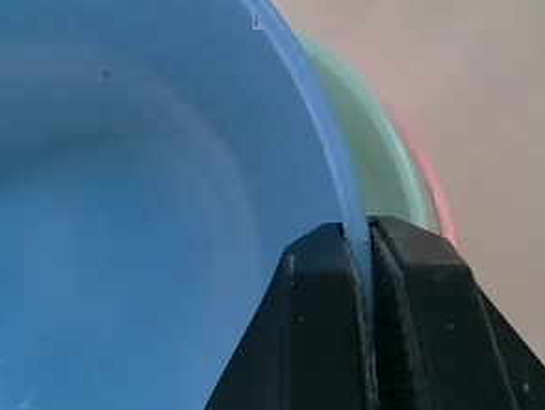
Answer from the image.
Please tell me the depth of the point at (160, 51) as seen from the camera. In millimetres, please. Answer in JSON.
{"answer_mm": 122}
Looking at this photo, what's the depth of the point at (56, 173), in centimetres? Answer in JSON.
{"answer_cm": 14.6}
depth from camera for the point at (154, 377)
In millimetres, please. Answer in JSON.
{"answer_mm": 140}
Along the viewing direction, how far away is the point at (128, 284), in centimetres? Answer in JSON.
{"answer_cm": 14.4}
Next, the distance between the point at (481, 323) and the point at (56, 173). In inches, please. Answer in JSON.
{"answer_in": 4.0}
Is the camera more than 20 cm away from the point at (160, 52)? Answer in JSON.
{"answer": false}
